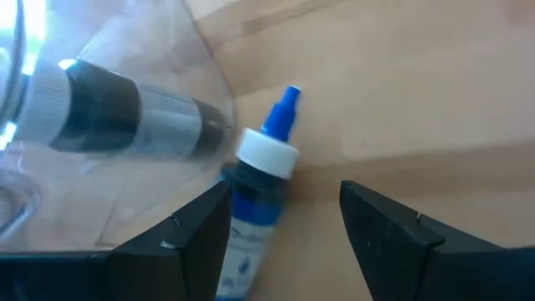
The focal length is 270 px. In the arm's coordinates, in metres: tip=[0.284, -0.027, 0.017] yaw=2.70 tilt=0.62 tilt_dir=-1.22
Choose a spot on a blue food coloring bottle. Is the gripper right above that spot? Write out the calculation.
Blue food coloring bottle: pixel (254, 196)
Going straight down, the gripper lands at: (315, 189)
Error right in the image ≈ -0.019 m
Error up in the image ≈ -0.001 m
Image right, in the arm's axes = (cos(yaw), sin(yaw)) = (cos(2.70), sin(2.70)) = (-0.904, 0.427)
Image up, in the arm's axes = (-sin(yaw), cos(yaw)) = (-0.427, -0.904)
Move = error right * image right + error up * image up = -0.019 * (-0.904, 0.427) + (-0.001) * (-0.427, -0.904) = (0.018, -0.007) m
Goal = tip + move = (0.284, -0.027) + (0.018, -0.007) = (0.302, -0.034) m
Length of the move = sqrt(0.018^2 + (-0.007)^2) = 0.019 m
Lined up (within 0.02 m)? 0.019 < 0.02, so yes
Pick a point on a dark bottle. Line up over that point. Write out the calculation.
Dark bottle: pixel (125, 117)
Going straight down, the gripper lands at: (315, 189)
Error right in the image ≈ -0.059 m
Error up in the image ≈ 0.032 m
Image right, in the arm's axes = (cos(yaw), sin(yaw)) = (cos(2.70), sin(2.70)) = (-0.904, 0.427)
Image up, in the arm's axes = (-sin(yaw), cos(yaw)) = (-0.427, -0.904)
Move = error right * image right + error up * image up = -0.059 * (-0.904, 0.427) + 0.032 * (-0.427, -0.904) = (0.040, -0.054) m
Goal = tip + move = (0.284, -0.027) + (0.040, -0.054) = (0.324, -0.081) m
Length of the move = sqrt(0.040^2 + (-0.054)^2) = 0.067 m
Already lined up (within 0.02 m)? 0.067 >= 0.02, so no
